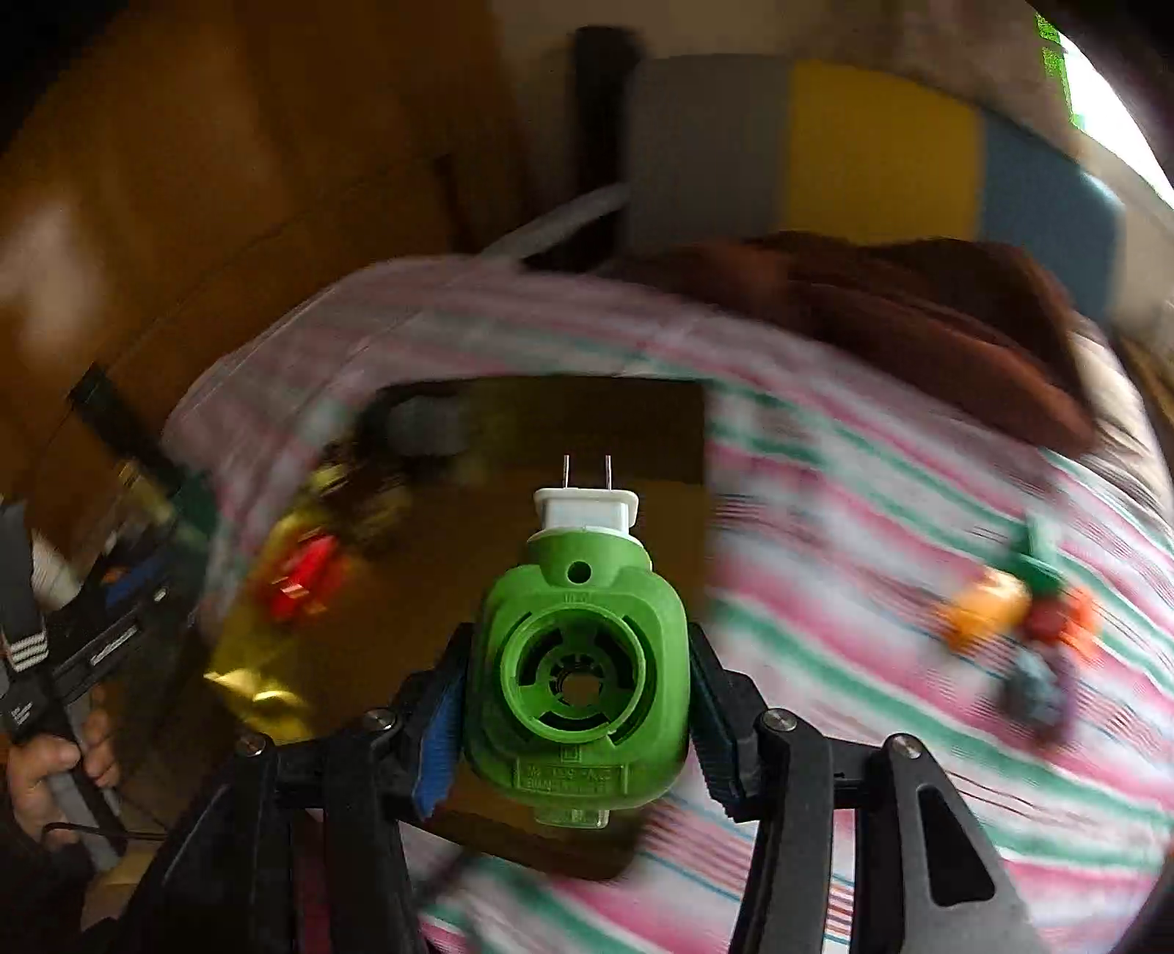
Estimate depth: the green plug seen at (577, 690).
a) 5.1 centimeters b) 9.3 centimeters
b
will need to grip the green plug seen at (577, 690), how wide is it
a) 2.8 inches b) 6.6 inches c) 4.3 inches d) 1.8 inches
d
